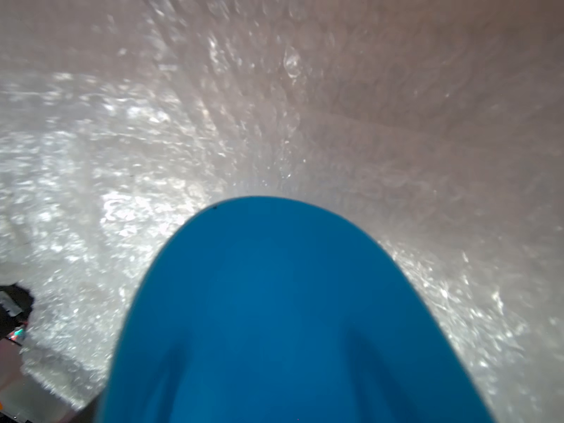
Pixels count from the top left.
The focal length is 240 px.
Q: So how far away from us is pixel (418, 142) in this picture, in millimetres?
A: 114
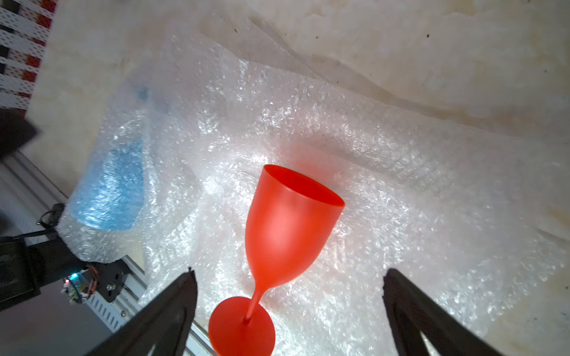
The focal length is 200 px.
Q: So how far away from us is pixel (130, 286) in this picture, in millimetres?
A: 342
